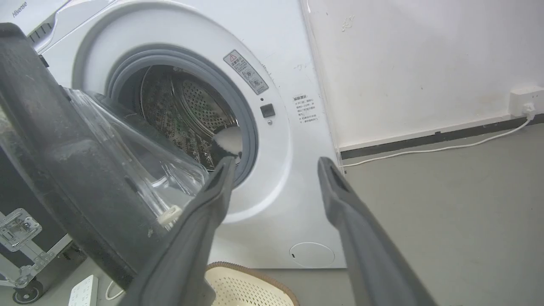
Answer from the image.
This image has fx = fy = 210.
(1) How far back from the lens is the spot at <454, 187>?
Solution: 641 mm
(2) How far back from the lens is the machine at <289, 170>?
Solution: 395 mm
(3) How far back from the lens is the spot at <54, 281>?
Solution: 914 mm
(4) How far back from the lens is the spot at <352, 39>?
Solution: 716 mm
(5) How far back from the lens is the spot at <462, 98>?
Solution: 738 mm
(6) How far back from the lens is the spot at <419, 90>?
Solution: 753 mm
